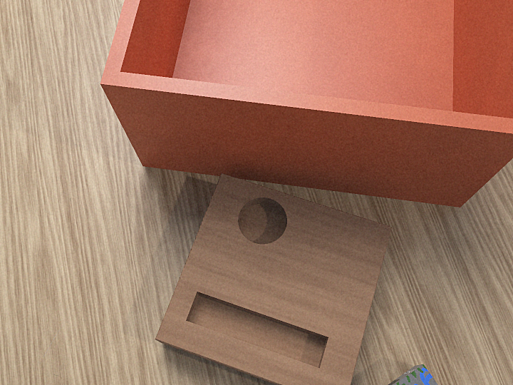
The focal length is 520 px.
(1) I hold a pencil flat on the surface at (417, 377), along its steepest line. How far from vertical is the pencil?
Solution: around 90 degrees
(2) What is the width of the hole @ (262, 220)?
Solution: around 3 centimetres
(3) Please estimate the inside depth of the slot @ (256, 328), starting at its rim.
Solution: around 1 centimetre
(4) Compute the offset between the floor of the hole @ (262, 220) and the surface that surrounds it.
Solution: around 1 centimetre
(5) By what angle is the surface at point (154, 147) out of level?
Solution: around 90 degrees
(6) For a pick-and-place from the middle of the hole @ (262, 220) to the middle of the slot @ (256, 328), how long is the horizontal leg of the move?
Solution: around 6 centimetres
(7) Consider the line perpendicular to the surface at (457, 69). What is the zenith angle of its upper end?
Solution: around 90 degrees
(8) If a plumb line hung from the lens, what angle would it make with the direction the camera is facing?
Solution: around 21 degrees
